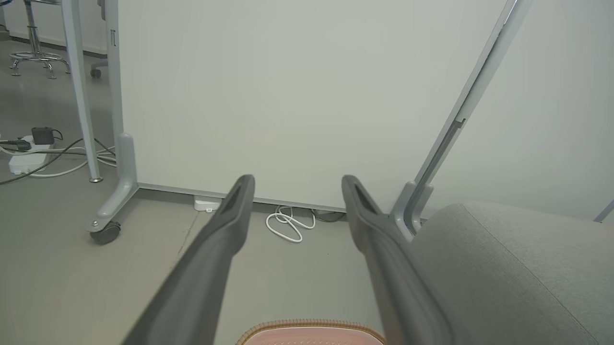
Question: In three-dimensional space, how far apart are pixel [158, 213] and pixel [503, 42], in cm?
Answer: 118.6 cm.

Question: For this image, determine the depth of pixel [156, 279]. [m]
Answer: 0.563 m.

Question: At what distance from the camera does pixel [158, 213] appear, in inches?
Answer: 29.6 in.

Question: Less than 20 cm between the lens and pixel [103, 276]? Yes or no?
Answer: No.

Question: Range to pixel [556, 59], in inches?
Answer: 27.5 in.

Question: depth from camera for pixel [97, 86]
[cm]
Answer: 161.9 cm.

